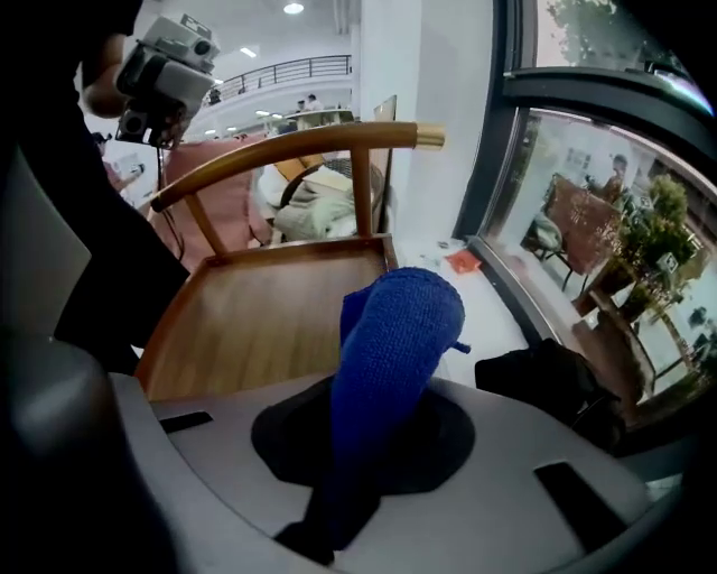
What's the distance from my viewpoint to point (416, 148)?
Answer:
~14.0cm
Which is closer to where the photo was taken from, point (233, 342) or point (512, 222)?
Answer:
Point (233, 342)
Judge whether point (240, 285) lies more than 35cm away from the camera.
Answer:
No
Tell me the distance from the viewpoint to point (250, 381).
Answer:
~11.0cm
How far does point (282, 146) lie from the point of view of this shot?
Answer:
~13.0cm
